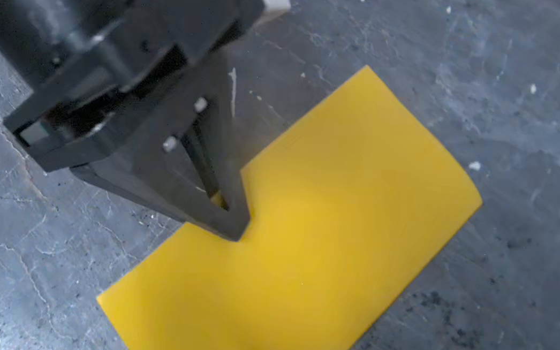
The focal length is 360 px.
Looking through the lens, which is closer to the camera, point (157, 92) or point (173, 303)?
point (157, 92)

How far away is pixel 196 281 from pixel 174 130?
8.3 centimetres

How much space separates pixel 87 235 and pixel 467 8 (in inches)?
11.75

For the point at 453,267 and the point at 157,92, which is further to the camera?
the point at 453,267

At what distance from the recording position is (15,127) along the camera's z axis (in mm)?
111

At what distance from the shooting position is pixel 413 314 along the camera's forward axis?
209 millimetres

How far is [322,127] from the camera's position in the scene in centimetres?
22.0

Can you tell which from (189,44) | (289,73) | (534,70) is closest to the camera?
(189,44)

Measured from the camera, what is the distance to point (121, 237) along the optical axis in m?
0.192

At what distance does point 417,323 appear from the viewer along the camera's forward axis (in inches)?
8.17

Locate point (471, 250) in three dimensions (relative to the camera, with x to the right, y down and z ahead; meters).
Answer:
(0.097, 0.038, 0.229)

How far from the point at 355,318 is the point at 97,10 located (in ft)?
0.579

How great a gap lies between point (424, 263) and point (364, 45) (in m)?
0.141

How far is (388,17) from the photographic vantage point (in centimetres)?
28.9

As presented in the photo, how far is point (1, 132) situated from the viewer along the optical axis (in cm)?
20.1

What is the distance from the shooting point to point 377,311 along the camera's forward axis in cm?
20.4

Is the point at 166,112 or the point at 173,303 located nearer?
the point at 166,112

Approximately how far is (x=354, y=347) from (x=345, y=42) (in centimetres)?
18.5

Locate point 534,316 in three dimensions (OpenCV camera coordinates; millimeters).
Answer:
(121, 67, 221)

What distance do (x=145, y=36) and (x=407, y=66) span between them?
0.223 m

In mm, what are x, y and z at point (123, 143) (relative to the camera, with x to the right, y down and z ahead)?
(-49, -9, 105)

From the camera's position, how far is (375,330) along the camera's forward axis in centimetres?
20.2

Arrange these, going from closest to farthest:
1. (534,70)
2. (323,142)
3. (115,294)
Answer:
(115,294) < (323,142) < (534,70)
